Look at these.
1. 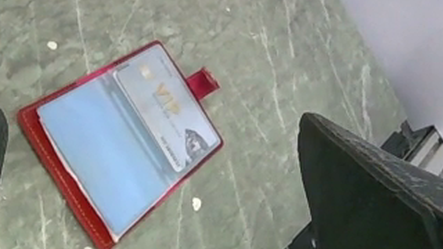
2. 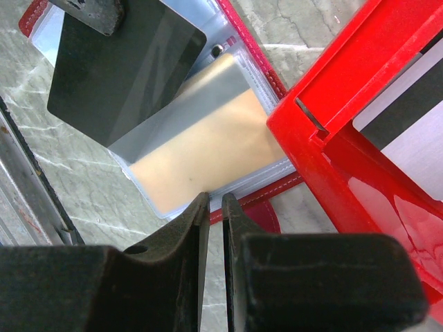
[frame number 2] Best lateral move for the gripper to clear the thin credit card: right.
